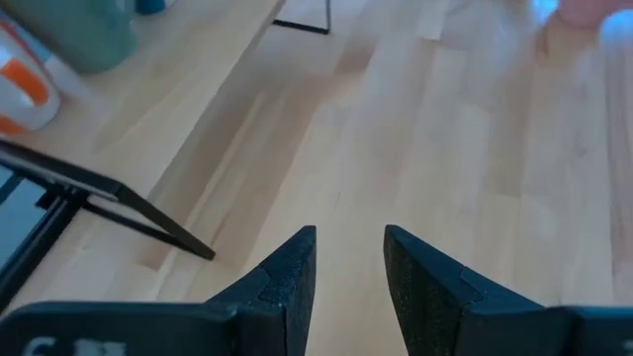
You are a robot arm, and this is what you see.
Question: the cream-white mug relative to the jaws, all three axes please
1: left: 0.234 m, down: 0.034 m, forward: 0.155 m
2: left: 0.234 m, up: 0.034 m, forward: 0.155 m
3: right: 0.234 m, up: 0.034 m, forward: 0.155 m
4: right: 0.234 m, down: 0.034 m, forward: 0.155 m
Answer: 2

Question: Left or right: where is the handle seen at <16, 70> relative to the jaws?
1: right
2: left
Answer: 2

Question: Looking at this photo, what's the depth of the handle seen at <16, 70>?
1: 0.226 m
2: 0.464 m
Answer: 1

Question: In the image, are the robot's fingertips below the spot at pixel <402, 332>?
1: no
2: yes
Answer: 1

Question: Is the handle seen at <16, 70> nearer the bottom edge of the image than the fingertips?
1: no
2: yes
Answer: 1

